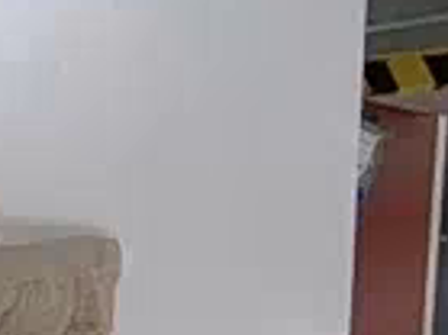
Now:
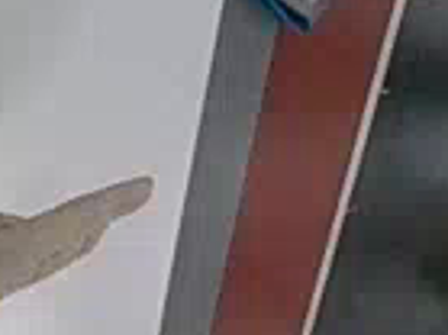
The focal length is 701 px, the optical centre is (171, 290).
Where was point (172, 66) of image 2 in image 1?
[321, 309]
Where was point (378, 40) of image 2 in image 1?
[427, 192]
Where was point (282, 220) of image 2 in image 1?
out of view
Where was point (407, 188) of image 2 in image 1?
out of view
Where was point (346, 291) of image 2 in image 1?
out of view
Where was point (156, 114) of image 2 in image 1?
out of view
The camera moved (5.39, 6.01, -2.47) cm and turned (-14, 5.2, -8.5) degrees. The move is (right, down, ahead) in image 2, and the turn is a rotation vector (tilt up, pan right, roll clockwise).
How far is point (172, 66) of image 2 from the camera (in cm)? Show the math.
In image 1: (321, 309)
Lens distortion: small
With the camera's turn undone = (321, 309) rotated by (14, -5.2, 8.5) degrees = (266, 154)
Shift in x = 266 − 172 = 94 px
Pixels from centre = 266 − 171 = 95 px
Depth = (focal length × move right − pixels from centre × move ahead) / shift = (701 × 5.39 − 95 × (-2.47)) / 94 = (3778.39 − (-234.65)) / 94 = 4013.04 / 94 = 42.7 cm
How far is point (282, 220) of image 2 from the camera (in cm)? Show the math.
In image 1: out of view, so can't triangulate
Depth ≈ 259.8 cm
